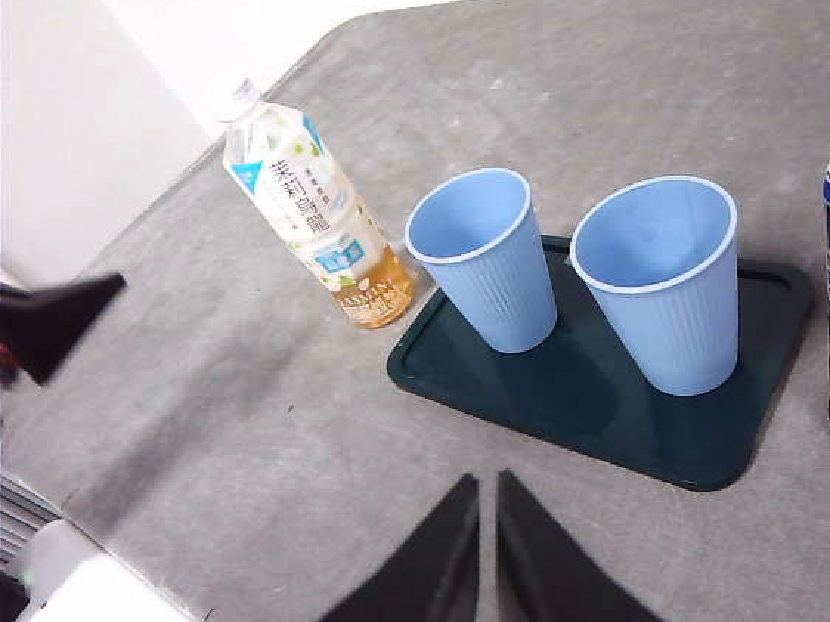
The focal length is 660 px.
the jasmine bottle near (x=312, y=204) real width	6 cm
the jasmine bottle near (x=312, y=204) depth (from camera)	46 cm
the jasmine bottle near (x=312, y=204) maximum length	20 cm
